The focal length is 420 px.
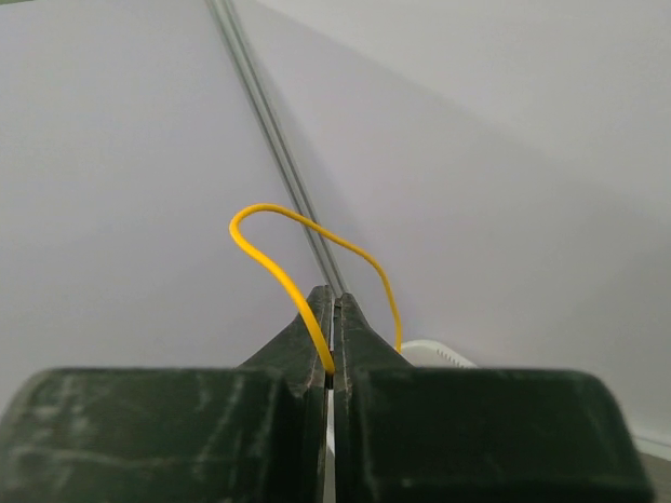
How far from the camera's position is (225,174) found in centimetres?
79.5

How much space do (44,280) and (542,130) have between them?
72.2 centimetres

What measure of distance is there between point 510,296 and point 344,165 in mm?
379

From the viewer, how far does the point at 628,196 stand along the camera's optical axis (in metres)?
0.53

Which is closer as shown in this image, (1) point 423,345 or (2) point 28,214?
(2) point 28,214

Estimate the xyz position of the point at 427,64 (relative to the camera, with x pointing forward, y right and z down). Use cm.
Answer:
(59.8, 13.1, -26.7)

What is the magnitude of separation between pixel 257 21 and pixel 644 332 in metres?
0.80

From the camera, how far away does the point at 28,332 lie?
0.60 metres

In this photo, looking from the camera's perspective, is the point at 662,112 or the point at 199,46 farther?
the point at 199,46

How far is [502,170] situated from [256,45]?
495mm

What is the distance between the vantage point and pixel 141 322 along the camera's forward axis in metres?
0.69

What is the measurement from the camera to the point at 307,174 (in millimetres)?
872

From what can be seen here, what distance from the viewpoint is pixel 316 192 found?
2.915 ft

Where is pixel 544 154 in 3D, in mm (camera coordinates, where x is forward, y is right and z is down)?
(565, 282, -131)

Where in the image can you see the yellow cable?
(273, 267)

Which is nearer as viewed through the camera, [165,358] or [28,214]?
[28,214]

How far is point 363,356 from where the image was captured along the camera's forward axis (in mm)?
88

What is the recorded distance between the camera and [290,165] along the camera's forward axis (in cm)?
86.6
